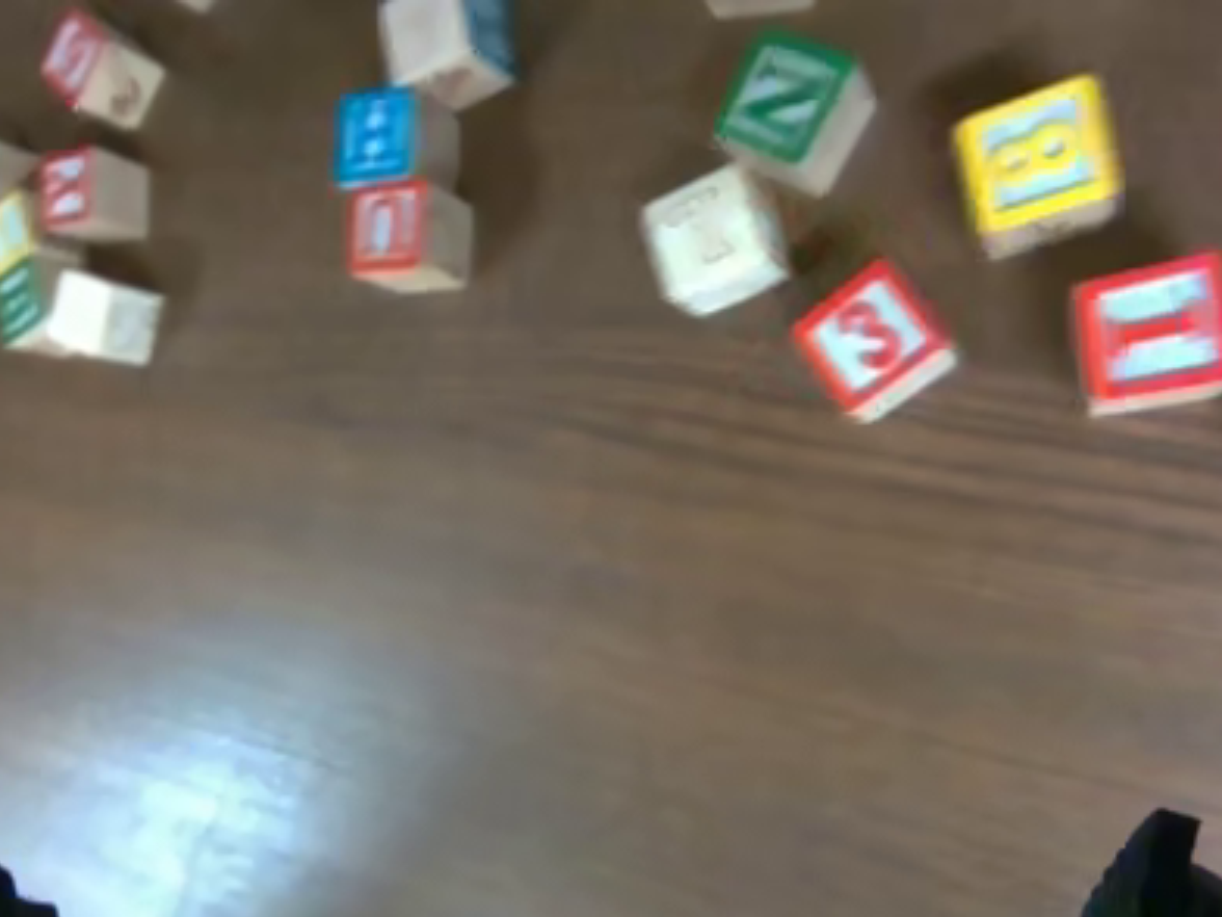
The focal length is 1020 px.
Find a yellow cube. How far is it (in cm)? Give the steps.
Pixel: (1036, 145)
Opposite edges: (1018, 100), (1064, 236)
Apparent size = √((1064 − 1018)² + (236 − 100)²) = 144 px
Physical size ≈ 3.6 cm
Depth = focal length × physical size ÷ apparent size = 1020 × 3.6 ÷ 144 = 25.5 cm
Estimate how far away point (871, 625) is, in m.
0.30
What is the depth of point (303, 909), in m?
0.41
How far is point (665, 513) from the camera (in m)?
0.33
